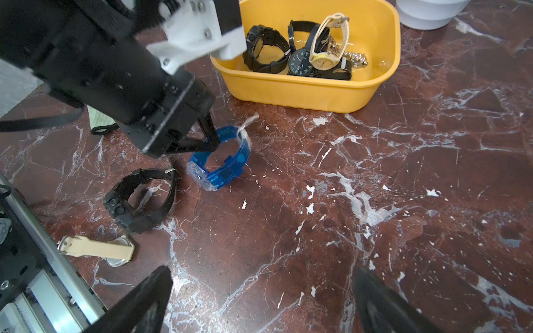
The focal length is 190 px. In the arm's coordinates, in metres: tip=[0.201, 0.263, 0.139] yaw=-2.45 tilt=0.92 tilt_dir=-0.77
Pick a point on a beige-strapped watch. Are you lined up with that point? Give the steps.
Beige-strapped watch: pixel (98, 247)
Spot straight below the gripper: (277, 270)
Gap right in the image ≈ -0.207 m
Gap up in the image ≈ 0.020 m
Image right, in the arm's axes = (cos(yaw), sin(yaw)) = (cos(-2.45), sin(-2.45)) = (-0.770, -0.638)
Image up, in the arm's axes = (-sin(yaw), cos(yaw)) = (0.638, -0.770)
Move = gap right × image right + gap up × image up = -0.207 × (-0.770, -0.638) + 0.020 × (0.638, -0.770) = (0.172, 0.117) m
New position = tip + move = (0.201, 0.263) + (0.172, 0.117) = (0.373, 0.380) m
Length of the move = √(0.172² + 0.117²) = 0.208 m
Lined up (within 0.02 m)? 0.208 ≥ 0.02, so no
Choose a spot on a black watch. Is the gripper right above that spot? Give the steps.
Black watch: pixel (138, 207)
Spot straight below the gripper: (277, 270)
Gap right in the image ≈ -0.192 m
Gap up in the image ≈ 0.071 m
Image right, in the arm's axes = (cos(yaw), sin(yaw)) = (cos(-2.45), sin(-2.45)) = (-0.770, -0.638)
Image up, in the arm's axes = (-sin(yaw), cos(yaw)) = (0.638, -0.770)
Move = gap right × image right + gap up × image up = -0.192 × (-0.770, -0.638) + 0.071 × (0.638, -0.770) = (0.193, 0.068) m
New position = tip + move = (0.201, 0.263) + (0.193, 0.068) = (0.394, 0.331) m
Length of the move = √(0.193² + 0.068²) = 0.205 m
Lined up (within 0.02 m)? 0.205 ≥ 0.02, so no
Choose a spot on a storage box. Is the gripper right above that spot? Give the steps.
Storage box: pixel (303, 95)
Spot straight below the gripper: (277, 270)
Gap right in the image ≈ 0.043 m
Gap up in the image ≈ 0.196 m
Image right, in the arm's axes = (cos(yaw), sin(yaw)) = (cos(-2.45), sin(-2.45)) = (-0.770, -0.638)
Image up, in the arm's axes = (-sin(yaw), cos(yaw)) = (0.638, -0.770)
Move = gap right × image right + gap up × image up = 0.043 × (-0.770, -0.638) + 0.196 × (0.638, -0.770) = (0.092, -0.178) m
New position = tip + move = (0.201, 0.263) + (0.092, -0.178) = (0.293, 0.085) m
Length of the move = √(0.092² + (-0.178)²) = 0.200 m
Lined up (within 0.02 m)? 0.200 ≥ 0.02, so no
